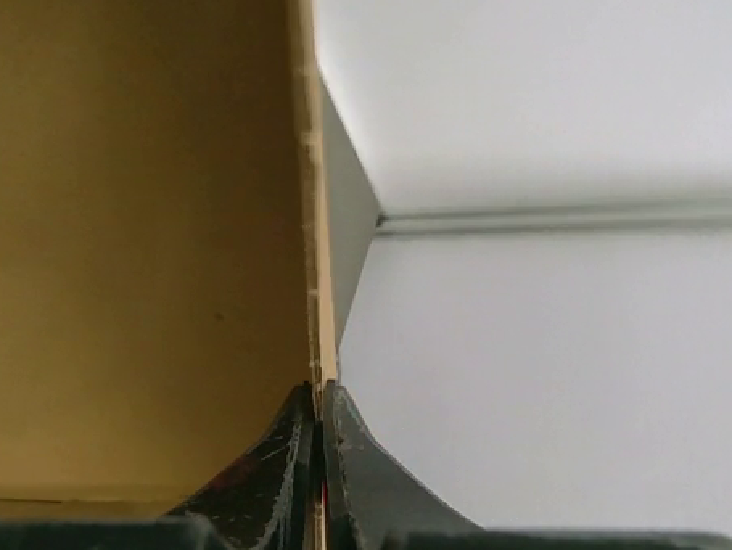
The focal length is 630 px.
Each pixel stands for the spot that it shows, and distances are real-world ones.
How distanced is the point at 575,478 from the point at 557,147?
35.9 cm

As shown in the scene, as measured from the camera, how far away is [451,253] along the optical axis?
0.82 meters

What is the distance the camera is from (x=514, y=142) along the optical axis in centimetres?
72.9

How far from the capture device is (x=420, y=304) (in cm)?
78.3

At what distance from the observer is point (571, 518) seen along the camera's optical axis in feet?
1.88

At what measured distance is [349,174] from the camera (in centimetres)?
74.3

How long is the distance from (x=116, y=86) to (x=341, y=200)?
560 mm

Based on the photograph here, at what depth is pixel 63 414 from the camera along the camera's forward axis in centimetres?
23.1

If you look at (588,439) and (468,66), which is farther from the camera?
(468,66)

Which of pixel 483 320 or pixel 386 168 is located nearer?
pixel 483 320

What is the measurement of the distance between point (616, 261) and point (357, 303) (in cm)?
31.2

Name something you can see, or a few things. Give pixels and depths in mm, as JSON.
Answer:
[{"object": "wall", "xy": [594, 77], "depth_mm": 643}]

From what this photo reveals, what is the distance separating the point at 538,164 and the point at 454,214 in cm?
13.3

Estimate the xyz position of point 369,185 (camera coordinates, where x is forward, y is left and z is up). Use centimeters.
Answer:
(79.6, -0.3, 11.1)

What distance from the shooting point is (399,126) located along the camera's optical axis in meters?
0.74

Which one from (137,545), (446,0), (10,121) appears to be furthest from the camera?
(446,0)

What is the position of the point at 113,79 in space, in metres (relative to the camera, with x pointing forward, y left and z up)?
(0.164, 0.066, 0.051)

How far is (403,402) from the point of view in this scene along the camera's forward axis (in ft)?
2.30
